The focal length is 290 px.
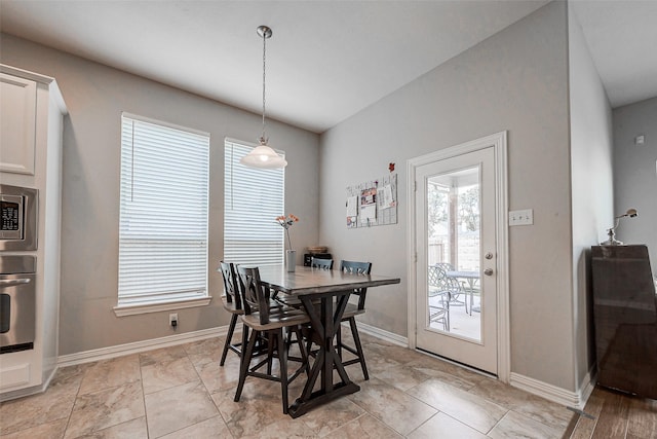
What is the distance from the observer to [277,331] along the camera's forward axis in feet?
7.08

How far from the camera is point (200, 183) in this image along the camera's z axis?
366 cm

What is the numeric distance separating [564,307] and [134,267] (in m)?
4.00

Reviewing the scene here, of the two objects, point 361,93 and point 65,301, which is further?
point 361,93

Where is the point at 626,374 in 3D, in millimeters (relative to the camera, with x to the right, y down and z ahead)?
(2253, 1171, 2197)

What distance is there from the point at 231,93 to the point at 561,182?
3534 millimetres

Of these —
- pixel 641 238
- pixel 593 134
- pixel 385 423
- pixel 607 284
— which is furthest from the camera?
pixel 641 238

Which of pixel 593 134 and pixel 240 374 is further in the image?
pixel 593 134

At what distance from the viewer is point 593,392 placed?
228 centimetres

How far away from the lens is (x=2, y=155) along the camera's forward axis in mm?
2117

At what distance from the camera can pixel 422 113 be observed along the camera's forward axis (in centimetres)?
323

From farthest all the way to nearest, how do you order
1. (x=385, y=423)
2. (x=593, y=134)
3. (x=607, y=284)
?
(x=593, y=134) > (x=607, y=284) > (x=385, y=423)

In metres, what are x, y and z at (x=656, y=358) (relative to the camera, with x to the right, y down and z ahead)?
(2.36, 1.00, 2.09)

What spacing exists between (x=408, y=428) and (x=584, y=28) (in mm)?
3453

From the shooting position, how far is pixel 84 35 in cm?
263

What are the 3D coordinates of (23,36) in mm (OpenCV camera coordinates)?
(-2785, -1666, 2652)

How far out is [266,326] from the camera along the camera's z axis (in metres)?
2.03

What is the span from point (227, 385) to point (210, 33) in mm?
3033

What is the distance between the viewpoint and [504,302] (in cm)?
245

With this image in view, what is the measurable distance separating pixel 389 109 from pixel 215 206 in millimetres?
2530

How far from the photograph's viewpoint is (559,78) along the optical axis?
2.19 meters

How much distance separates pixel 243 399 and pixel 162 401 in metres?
0.60

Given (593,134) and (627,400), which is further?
(593,134)
